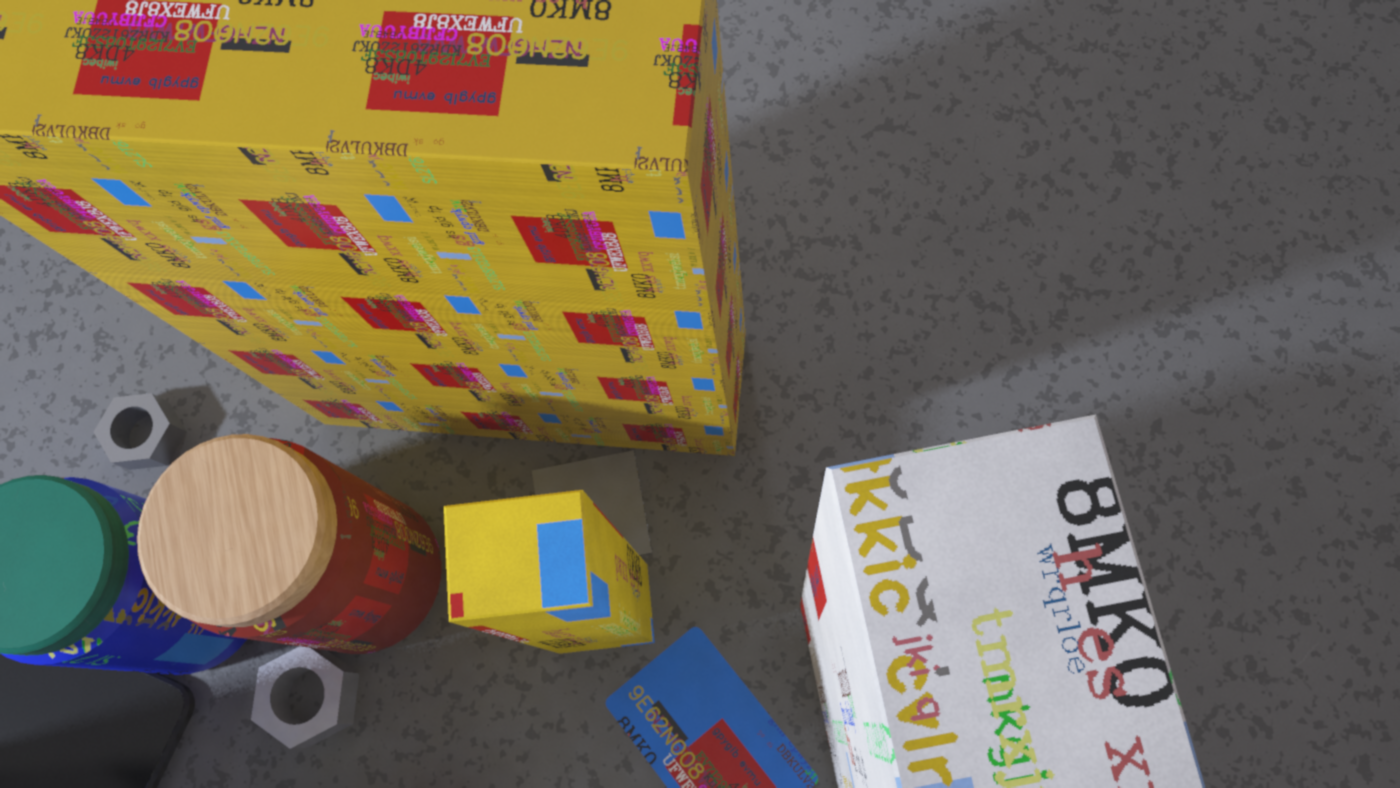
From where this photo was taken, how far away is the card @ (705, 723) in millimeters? 509
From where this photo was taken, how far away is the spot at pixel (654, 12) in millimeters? 269
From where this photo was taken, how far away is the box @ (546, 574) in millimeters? 347
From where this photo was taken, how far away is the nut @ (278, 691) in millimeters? 513
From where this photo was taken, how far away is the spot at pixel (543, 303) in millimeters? 355
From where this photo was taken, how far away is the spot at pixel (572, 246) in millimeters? 308
